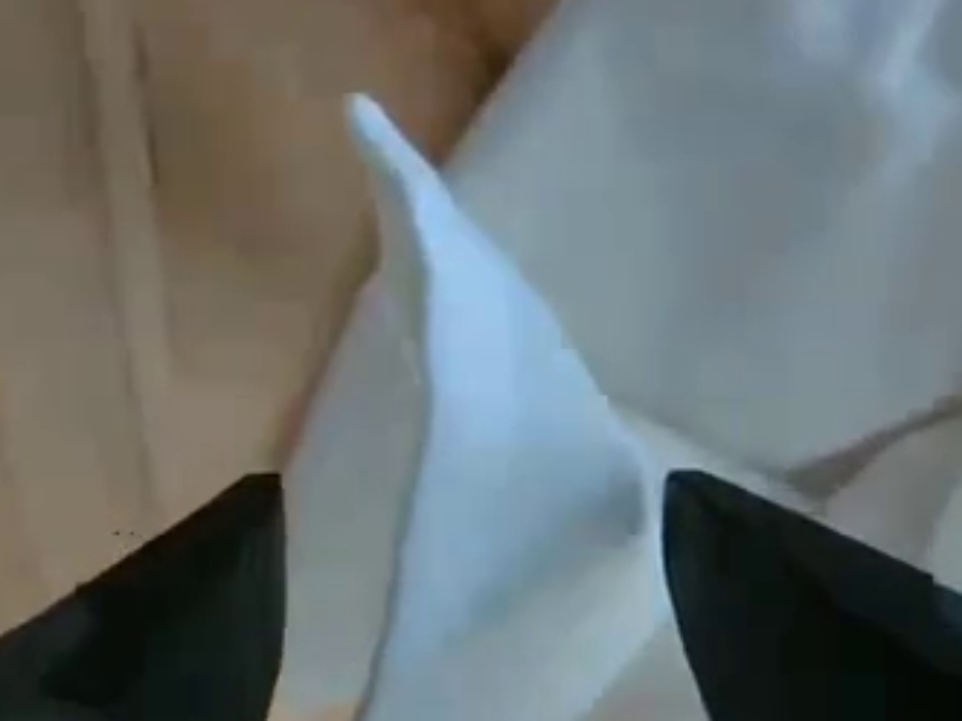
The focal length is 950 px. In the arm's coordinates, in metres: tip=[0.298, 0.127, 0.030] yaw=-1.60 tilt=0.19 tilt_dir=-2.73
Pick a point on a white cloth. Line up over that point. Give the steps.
White cloth: pixel (902, 158)
Spot straight below the gripper: (473, 364)
Error right in the picture ~ 0.060 m
Error up in the picture ~ 0.029 m
Picture right, in the arm's axes = (cos(yaw), sin(yaw)) = (cos(-1.60), sin(-1.60)) = (-0.029, -1.000)
Picture up, in the arm's axes = (-sin(yaw), cos(yaw)) = (1.000, -0.029)
Move = error right * picture right + error up * picture up = 0.060 * (-0.029, -1.000) + 0.029 * (1.000, -0.029) = (0.027, -0.061) m
Goal = tip + move = (0.298, 0.127) + (0.027, -0.061) = (0.325, 0.066) m
Length of the move = sqrt(0.027**2 + (-0.061)**2) = 0.067 m
Lined up to begin with (within 0.02 m)? 0.067 >= 0.02, so no
